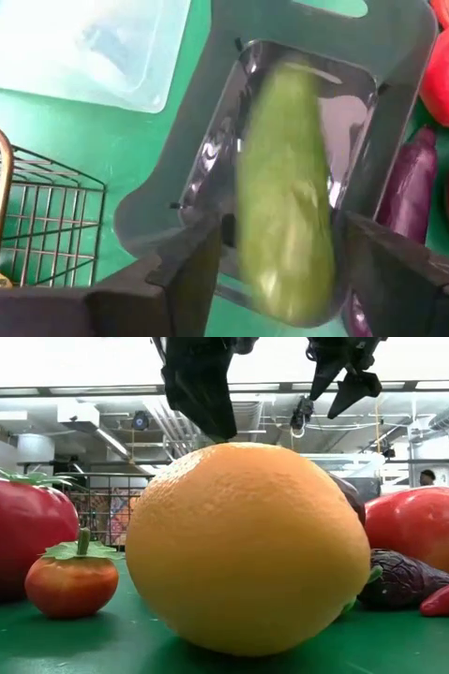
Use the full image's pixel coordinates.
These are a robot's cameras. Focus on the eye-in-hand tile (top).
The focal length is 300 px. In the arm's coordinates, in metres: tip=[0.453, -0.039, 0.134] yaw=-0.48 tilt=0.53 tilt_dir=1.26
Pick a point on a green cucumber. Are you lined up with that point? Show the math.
Green cucumber: pixel (285, 216)
Where the gripper would land: (283, 225)
Gap right in the image ~ 0.001 m
Gap up in the image ~ 0.005 m
Image right, in the arm's axes = (cos(yaw), sin(yaw)) = (cos(-0.48), sin(-0.48)) = (0.887, -0.462)
Image up, in the arm's axes = (-sin(yaw), cos(yaw)) = (0.462, 0.887)
Move = gap right * image right + gap up * image up = 0.001 * (0.887, -0.462) + 0.005 * (0.462, 0.887) = (0.003, 0.004) m
New position = tip + move = (0.453, -0.039) + (0.003, 0.004) = (0.456, -0.035) m
Distance to move = sqrt(0.003**2 + 0.004**2) = 0.005 m
Lined up (within 0.02 m)? 0.005 < 0.02, so yes
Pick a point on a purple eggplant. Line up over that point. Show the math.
Purple eggplant: pixel (405, 187)
Where the gripper would land: (283, 225)
Gap right in the image ~ 0.083 m
Gap up in the image ~ 0.025 m
Image right, in the arm's axes = (cos(yaw), sin(yaw)) = (cos(-0.48), sin(-0.48)) = (0.887, -0.462)
Image up, in the arm's axes = (-sin(yaw), cos(yaw)) = (0.462, 0.887)
Move = gap right * image right + gap up * image up = 0.083 * (0.887, -0.462) + 0.025 * (0.462, 0.887) = (0.085, -0.016) m
New position = tip + move = (0.453, -0.039) + (0.085, -0.016) = (0.538, -0.055) m
Distance to move = sqrt(0.085**2 + (-0.016)**2) = 0.086 m
Already lined up (within 0.02 m)? 0.086 >= 0.02, so no
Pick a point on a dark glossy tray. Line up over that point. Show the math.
Dark glossy tray: pixel (374, 56)
Where the gripper would land: (283, 225)
Gap right in the image ~ 0.069 m
Gap up in the image ~ 0.121 m
Image right, in the arm's axes = (cos(yaw), sin(yaw)) = (cos(-0.48), sin(-0.48)) = (0.887, -0.462)
Image up, in the arm's axes = (-sin(yaw), cos(yaw)) = (0.462, 0.887)
Move = gap right * image right + gap up * image up = 0.069 * (0.887, -0.462) + 0.121 * (0.462, 0.887) = (0.117, 0.075) m
New position = tip + move = (0.453, -0.039) + (0.117, 0.075) = (0.570, 0.036) m
Distance to move = sqrt(0.117**2 + 0.075**2) = 0.139 m
Already lined up (within 0.02 m)? 0.139 >= 0.02, so no
